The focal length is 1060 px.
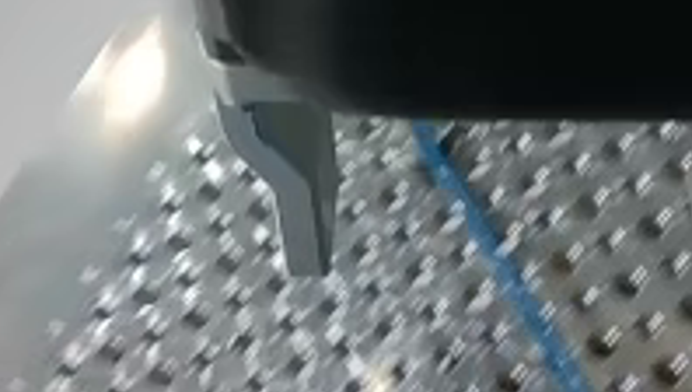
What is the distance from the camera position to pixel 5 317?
35.8 cm

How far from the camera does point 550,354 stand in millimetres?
302

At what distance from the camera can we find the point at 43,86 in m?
1.36

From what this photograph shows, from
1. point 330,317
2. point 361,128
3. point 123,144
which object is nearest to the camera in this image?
point 330,317

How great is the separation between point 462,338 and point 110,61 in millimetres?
171

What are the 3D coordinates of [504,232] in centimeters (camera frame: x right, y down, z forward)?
(4.9, 1.1, 32.2)

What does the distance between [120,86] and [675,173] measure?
197mm

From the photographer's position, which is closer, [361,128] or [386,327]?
[386,327]

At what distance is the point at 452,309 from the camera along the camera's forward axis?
317 mm

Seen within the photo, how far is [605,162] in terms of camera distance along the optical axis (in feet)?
1.06

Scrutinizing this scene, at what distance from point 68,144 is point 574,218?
181 mm

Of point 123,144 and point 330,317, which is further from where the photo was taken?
point 123,144

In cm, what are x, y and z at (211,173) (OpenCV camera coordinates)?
(-4.5, -0.8, 36.3)

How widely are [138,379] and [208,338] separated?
2.5 centimetres

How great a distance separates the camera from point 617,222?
12.32 inches

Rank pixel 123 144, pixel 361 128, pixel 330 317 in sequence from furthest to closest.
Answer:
1. pixel 123 144
2. pixel 361 128
3. pixel 330 317

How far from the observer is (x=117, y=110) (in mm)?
384

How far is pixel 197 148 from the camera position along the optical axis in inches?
14.50

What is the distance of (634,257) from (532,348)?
40 millimetres

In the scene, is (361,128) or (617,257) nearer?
(617,257)

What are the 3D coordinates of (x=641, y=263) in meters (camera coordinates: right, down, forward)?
(0.086, 0.020, 0.305)

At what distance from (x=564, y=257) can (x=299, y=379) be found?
8.8 centimetres

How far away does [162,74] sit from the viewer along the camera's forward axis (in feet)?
1.26
